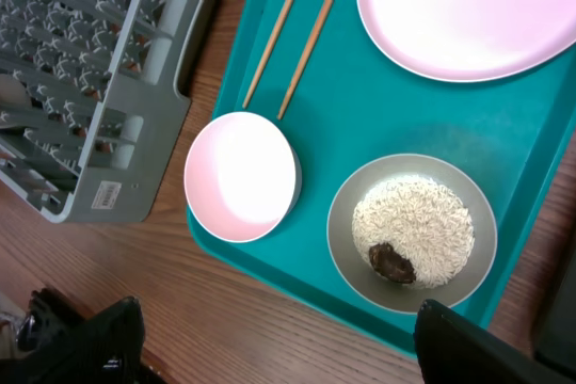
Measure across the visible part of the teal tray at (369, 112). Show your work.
Physical span ≈ 26.5 cm
Opposite edges: (272, 56), (544, 195)
Span in pixels = √((544 - 272)² + (195 - 56)²) = 305 px
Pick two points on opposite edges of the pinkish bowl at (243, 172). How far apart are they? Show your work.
Physical span ≈ 11.5 cm
Opposite edges: (198, 135), (282, 219)
Span in pixels = √((282 - 198)² + (219 - 135)²) = 119 px
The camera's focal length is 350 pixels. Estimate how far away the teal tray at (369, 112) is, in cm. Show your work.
Depth = focal length × physical span / span in pixels = 350 × 26.5 / 305 = 30.4 cm
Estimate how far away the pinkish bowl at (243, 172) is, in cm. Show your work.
Depth = focal length × physical span / span in pixels = 350 × 11.5 / 119 = 33.8 cm
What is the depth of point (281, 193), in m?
0.34
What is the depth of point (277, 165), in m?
0.34
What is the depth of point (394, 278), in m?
0.28
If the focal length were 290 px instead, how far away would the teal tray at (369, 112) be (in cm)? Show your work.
Depth = focal length × physical span / span in pixels = 290 × 26.5 / 305 = 25.2 cm
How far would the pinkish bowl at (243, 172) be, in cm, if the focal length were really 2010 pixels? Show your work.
Depth = focal length × physical span / span in pixels = 2010 × 11.5 / 119 = 194.2 cm
